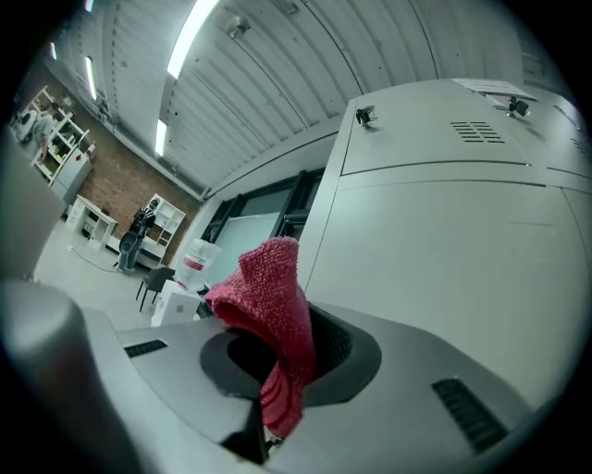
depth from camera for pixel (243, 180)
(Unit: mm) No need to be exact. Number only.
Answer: 2318
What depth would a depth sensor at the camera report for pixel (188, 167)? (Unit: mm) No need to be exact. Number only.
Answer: 2869
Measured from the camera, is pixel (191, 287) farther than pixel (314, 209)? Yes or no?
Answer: yes
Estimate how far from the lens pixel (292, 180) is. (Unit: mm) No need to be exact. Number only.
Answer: 1802
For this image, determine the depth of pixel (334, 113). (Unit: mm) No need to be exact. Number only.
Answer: 1138
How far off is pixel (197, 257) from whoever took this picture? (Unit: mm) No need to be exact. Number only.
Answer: 1040
